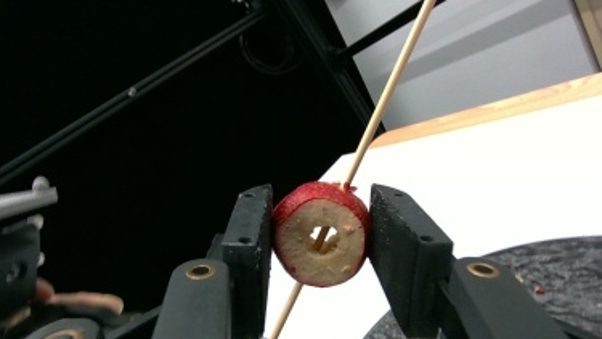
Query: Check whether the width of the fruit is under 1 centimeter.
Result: No
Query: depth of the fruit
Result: 8.6 centimeters
